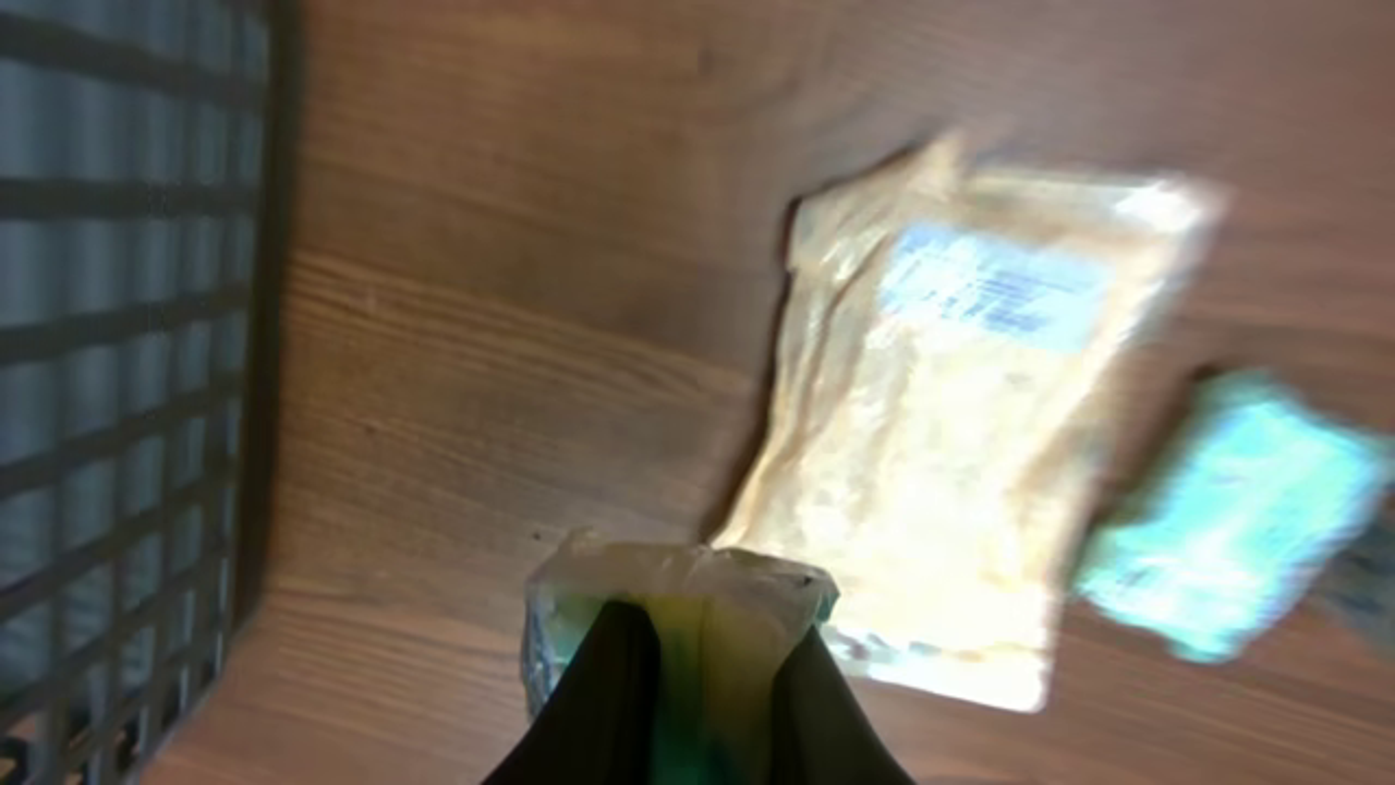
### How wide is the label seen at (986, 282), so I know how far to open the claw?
Approximately 3cm.

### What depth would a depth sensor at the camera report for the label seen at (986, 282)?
The depth is 25cm.

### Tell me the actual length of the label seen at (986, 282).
About 8cm.

